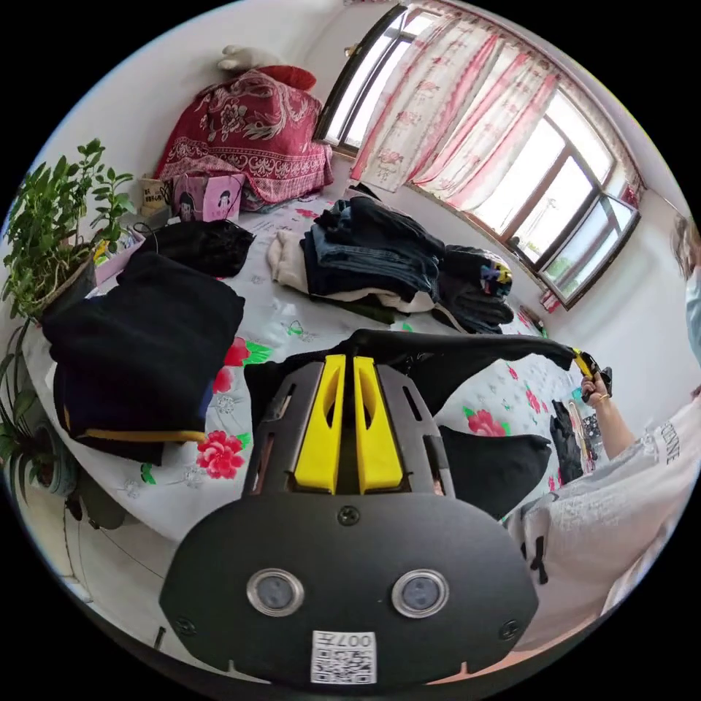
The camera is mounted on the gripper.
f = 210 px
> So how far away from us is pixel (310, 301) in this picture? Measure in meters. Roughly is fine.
0.52 m
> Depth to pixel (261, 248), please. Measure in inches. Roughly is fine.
23 in
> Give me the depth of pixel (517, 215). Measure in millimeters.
1264 mm
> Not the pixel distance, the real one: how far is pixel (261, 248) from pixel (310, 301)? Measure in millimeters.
294 mm
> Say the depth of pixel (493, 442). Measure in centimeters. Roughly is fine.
46 cm
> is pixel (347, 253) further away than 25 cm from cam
yes
